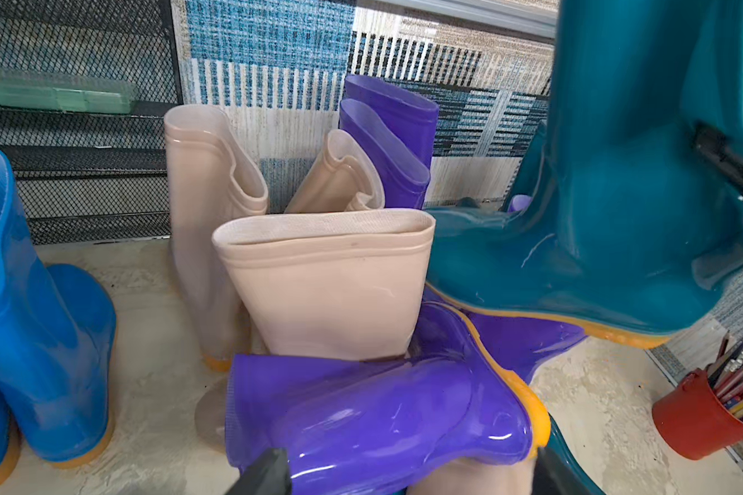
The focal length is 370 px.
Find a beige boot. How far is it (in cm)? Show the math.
Location: (328, 274)
Edge pixels: (238, 291), (423, 281)
Size in pixels = √((423 − 238)² + (291 − 281)²) = 185 px
True size ≈ 15.3 cm
Distance = focal length × true size ÷ size in pixels = 370 × 15.3 ÷ 185 = 30.6 cm
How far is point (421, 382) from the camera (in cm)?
30.4
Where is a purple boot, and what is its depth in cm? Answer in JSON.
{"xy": [369, 423], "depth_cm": 25.1}
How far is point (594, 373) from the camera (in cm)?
66.1
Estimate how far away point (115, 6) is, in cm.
39.9
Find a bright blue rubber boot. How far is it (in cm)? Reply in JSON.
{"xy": [30, 318], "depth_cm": 24.4}
